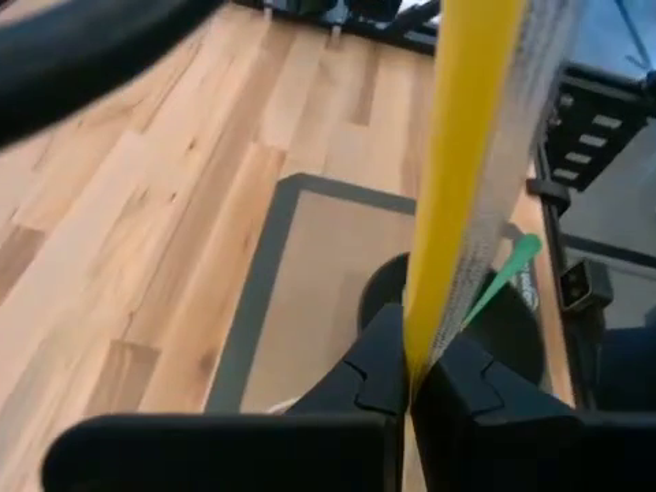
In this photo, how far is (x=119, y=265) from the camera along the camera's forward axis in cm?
40.9

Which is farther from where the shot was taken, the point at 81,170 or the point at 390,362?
the point at 81,170

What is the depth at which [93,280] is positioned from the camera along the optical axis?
0.40 meters

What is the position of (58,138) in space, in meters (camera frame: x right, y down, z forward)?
(-0.279, -0.112, 0.484)

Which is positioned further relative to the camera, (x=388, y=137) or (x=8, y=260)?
(x=388, y=137)

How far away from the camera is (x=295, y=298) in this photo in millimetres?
416

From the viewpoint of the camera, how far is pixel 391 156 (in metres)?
0.55

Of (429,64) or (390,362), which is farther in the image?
(429,64)

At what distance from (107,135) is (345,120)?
0.905 feet

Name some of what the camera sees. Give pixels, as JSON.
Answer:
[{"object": "long yellow utensil handle", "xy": [473, 178]}]

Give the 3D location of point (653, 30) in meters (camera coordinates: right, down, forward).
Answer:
(2.507, -1.660, 3.187)

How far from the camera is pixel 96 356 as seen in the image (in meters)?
0.36

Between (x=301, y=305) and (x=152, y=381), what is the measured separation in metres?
0.14

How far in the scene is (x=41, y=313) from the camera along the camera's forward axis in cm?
37.4

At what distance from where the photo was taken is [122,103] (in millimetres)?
530

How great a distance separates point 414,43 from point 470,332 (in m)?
0.52

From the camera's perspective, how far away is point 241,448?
36mm

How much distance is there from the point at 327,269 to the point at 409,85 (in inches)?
14.14
